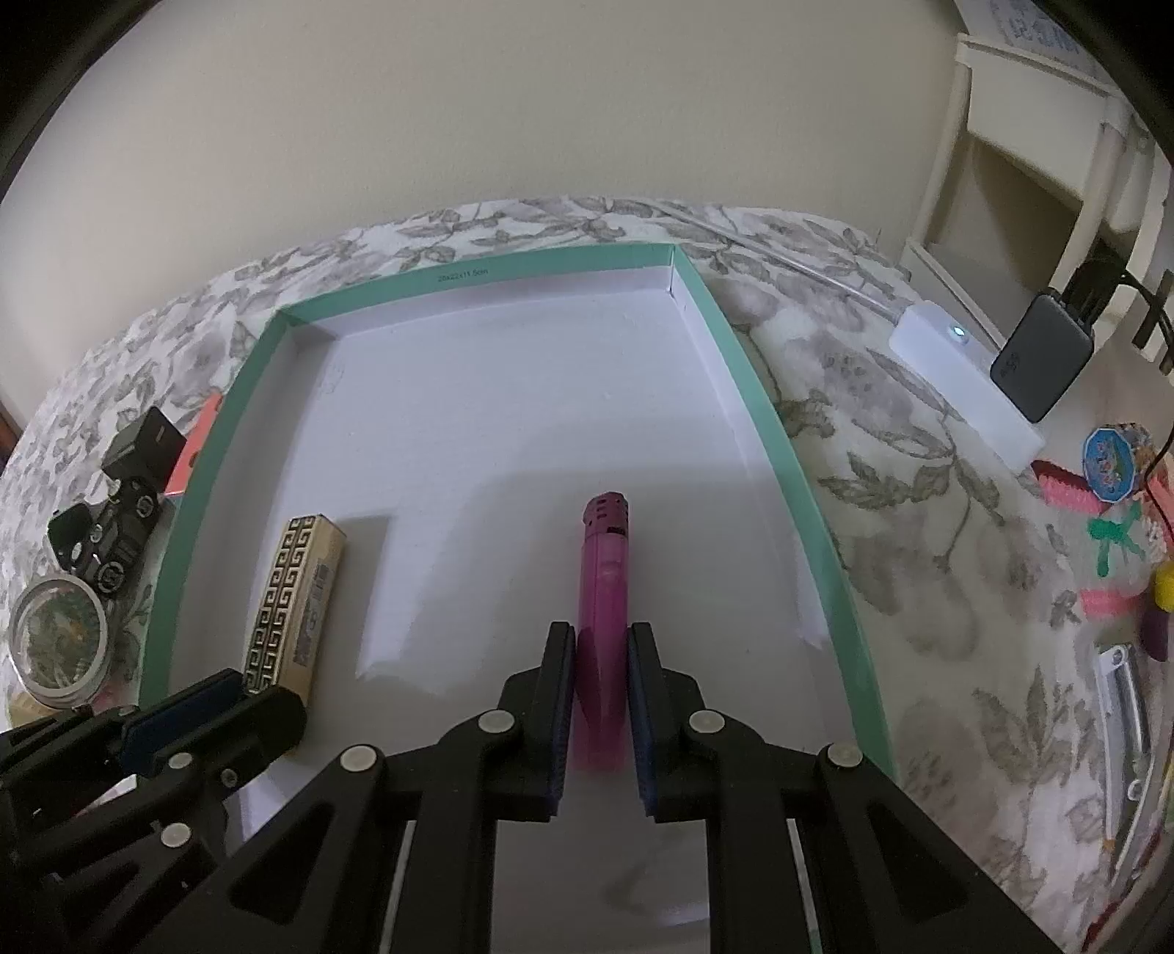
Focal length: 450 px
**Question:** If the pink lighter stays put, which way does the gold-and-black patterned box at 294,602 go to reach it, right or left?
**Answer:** right

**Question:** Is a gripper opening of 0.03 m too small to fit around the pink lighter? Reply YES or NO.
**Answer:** NO

